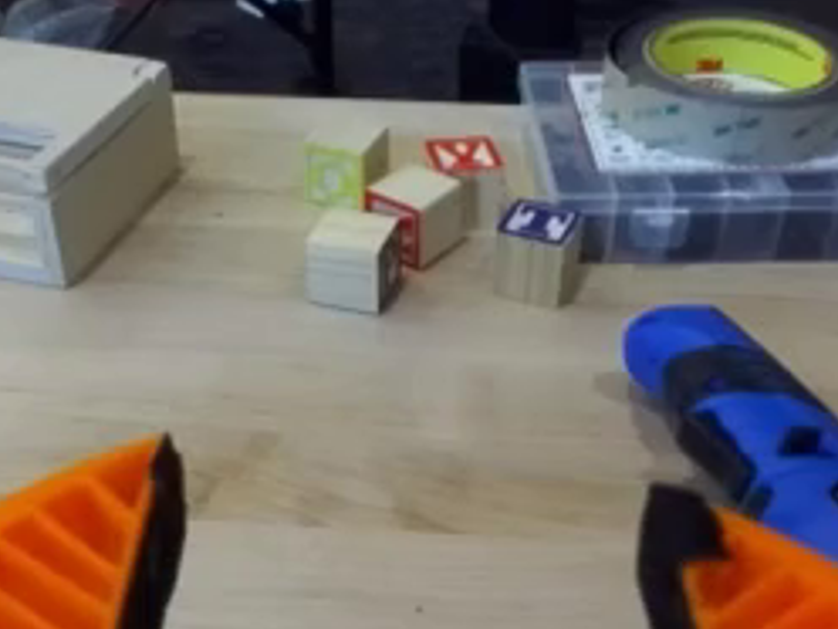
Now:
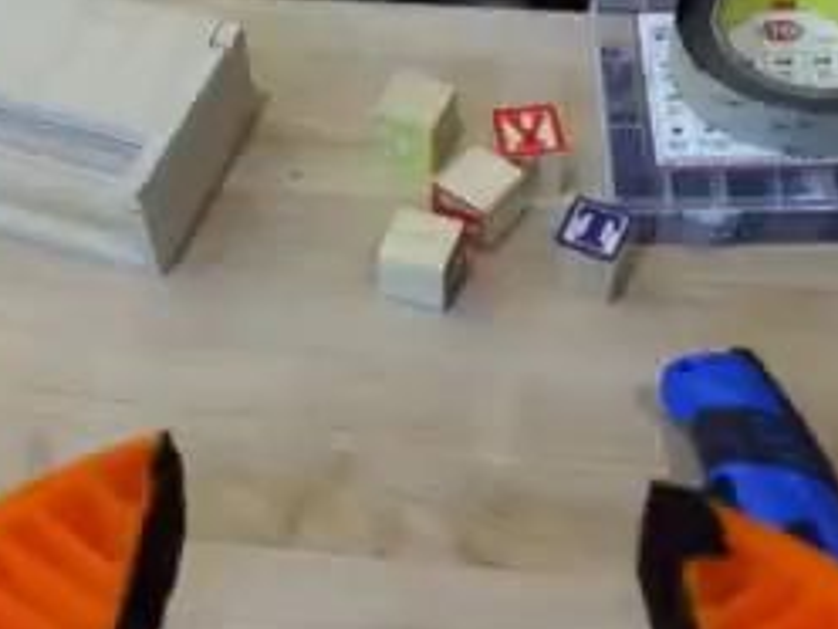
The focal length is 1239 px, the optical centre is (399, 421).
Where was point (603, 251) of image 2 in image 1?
[549, 237]
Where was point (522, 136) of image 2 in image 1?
[457, 158]
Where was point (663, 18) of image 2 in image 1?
[594, 75]
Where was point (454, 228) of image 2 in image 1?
[389, 223]
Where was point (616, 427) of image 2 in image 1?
[576, 408]
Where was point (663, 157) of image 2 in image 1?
[605, 167]
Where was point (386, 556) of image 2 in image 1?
[314, 524]
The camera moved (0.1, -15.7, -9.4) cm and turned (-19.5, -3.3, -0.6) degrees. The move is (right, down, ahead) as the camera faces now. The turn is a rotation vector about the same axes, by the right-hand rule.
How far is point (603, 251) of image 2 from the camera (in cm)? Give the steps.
In image 1: (549, 237)
Lens distortion: small
Corrected for the turn = (549, 237) rotated by (19.5, 3.3, 0.6) degrees = (650, -238)
Disparity in y = -238 − 251 = -489 px
Pixels from centre = -238 − 421 = -659 px
Depth = (focal length × move down − pixels from centre × move ahead) / disparity = (1239 × (-15.7) − (-659) × (-9.4)) / (-489) = (-19452.3 − 6194.6) / (-489) = -25646.9 / (-489) = 52.4 cm
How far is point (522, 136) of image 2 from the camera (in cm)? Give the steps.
In image 1: (457, 158)
Lens distortion: small
Corrected for the turn = (457, 158) rotated by (19.5, 3.3, 0.6) degrees = (549, -339)
Disparity in y = -339 − 136 = -475 px
Pixels from centre = -339 − 421 = -760 px
Depth = (focal length × move down − pixels from centre × move ahead) / disparity = (1239 × (-15.7) − (-760) × (-9.4)) / (-475) = (-19452.3 − 7144) / (-475) = -26596.3 / (-475) = 56.0 cm
